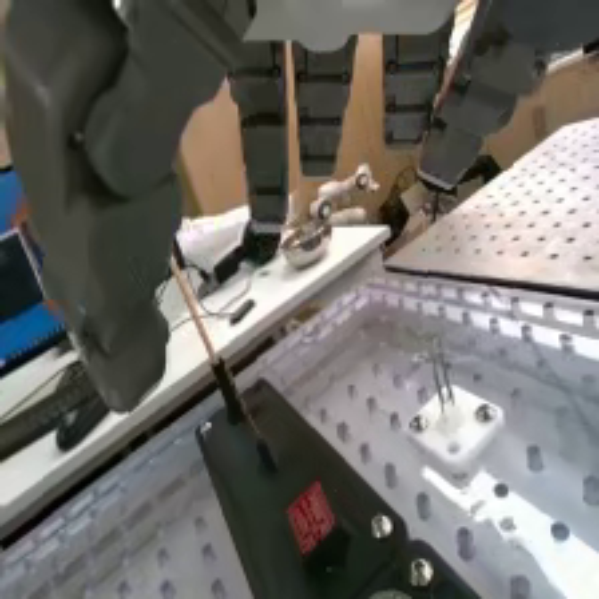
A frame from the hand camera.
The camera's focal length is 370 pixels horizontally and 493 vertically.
Say the depth of the white block. [centimeters] Leave out the unit.

19.4

Give me the range from the camera to the long black plate at <287, 434>. [centimeters] Leave out the unit.

24.9

I need to know which of pixel <549, 512> and pixel <151, 471> is farther from the camera.

pixel <151, 471>

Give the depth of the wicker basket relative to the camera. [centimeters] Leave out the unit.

No wicker basket in view

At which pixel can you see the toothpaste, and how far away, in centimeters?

Not in frame

Estimate the extra distance from the camera to pixel <367, 129> compared with pixel <330, 520>. [centimeters] Leave out the unit.

286.3

